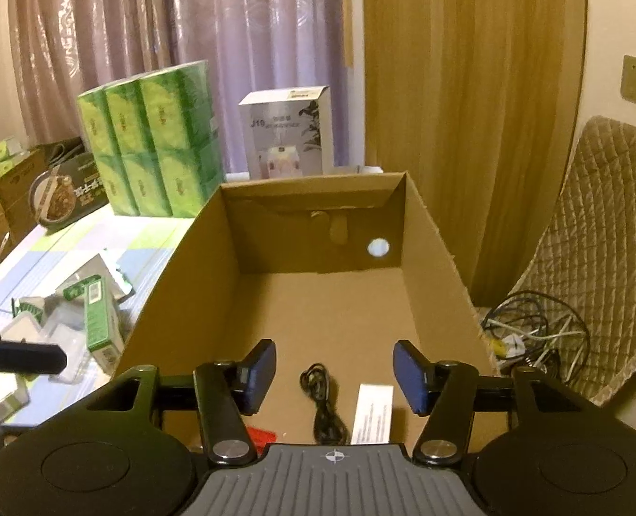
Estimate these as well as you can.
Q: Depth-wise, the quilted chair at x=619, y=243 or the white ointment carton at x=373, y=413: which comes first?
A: The white ointment carton.
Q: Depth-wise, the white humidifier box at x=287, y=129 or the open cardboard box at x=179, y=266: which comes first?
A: The open cardboard box.
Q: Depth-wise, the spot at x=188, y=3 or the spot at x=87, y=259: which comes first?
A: The spot at x=87, y=259.
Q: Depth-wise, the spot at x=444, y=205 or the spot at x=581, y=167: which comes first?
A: The spot at x=581, y=167.
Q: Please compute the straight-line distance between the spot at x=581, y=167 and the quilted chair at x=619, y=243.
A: 184 mm.
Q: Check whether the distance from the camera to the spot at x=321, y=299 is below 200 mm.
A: No.
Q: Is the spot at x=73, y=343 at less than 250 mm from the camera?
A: No.
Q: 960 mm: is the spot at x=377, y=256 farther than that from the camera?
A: No.
